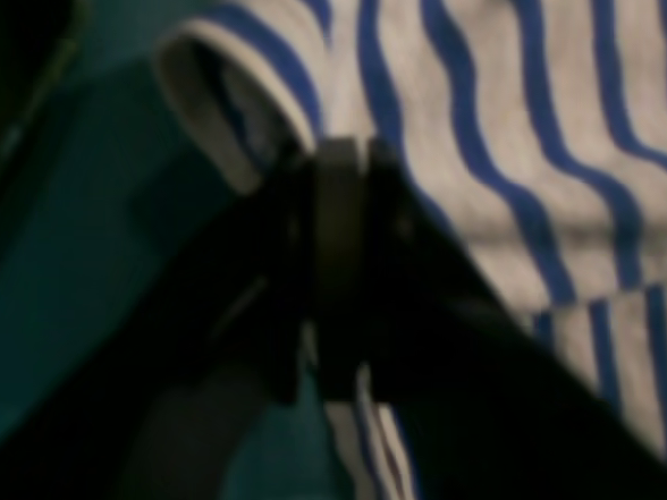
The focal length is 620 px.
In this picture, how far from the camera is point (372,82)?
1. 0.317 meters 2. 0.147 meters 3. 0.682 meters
2
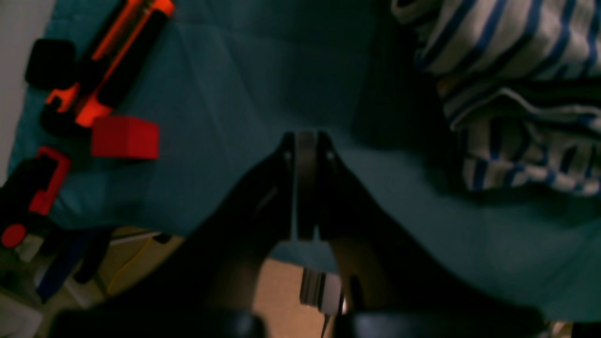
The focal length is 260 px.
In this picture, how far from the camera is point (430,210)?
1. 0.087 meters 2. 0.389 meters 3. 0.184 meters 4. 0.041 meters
3
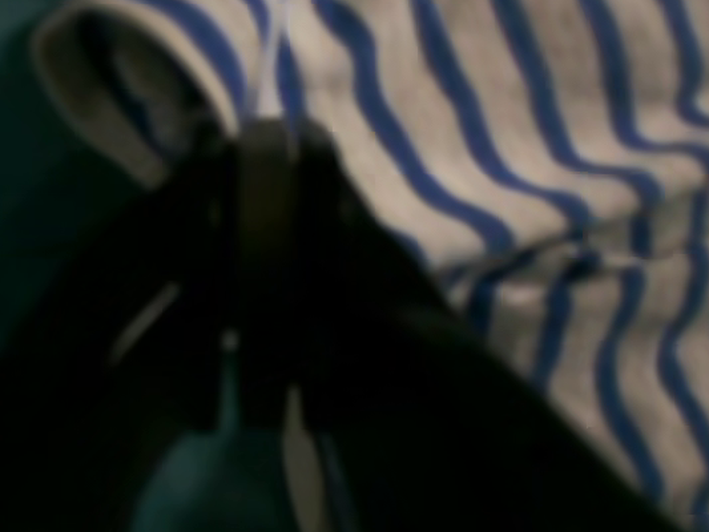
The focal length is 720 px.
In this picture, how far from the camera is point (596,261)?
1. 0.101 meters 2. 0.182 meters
2
